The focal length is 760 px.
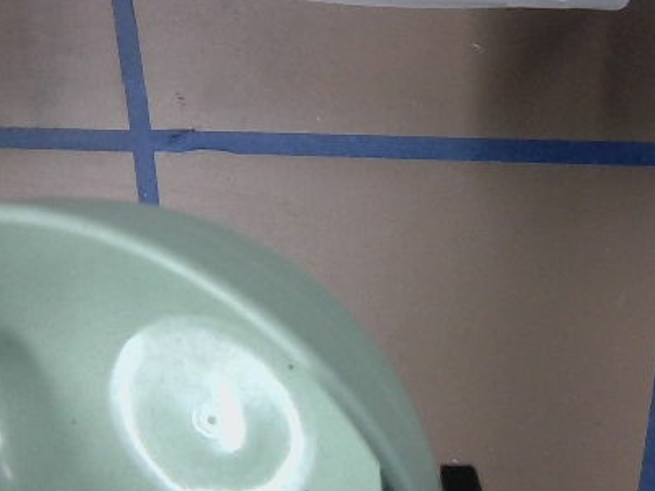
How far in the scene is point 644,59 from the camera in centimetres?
29.0

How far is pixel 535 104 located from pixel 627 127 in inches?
1.49

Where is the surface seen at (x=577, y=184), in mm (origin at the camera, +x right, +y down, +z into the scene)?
(104, -25, 312)

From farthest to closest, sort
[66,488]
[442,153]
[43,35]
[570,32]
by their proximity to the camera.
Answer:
[43,35], [442,153], [570,32], [66,488]

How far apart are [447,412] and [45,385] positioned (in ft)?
0.725

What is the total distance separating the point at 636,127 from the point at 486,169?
0.062 m

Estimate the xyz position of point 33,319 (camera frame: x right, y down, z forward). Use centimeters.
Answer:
(-6.5, 1.6, 17.5)

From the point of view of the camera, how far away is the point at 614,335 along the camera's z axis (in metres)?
0.332

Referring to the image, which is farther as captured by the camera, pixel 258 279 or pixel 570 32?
pixel 570 32

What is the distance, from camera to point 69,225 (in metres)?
0.129

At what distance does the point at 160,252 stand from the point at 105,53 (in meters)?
0.240

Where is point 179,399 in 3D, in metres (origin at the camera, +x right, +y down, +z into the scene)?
(-0.036, 0.038, 0.191)

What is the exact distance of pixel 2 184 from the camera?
375 millimetres

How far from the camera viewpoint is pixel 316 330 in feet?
0.433

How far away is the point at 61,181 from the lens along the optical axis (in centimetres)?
36.7

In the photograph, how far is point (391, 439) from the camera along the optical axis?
4.80 inches

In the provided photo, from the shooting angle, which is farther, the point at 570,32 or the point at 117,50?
the point at 117,50

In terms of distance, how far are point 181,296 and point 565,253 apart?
20.4 centimetres

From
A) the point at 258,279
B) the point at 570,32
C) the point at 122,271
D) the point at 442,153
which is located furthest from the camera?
the point at 442,153

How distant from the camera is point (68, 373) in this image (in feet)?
0.614

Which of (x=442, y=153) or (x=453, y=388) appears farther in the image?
(x=453, y=388)

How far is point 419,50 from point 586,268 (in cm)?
11.7

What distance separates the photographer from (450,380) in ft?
1.170
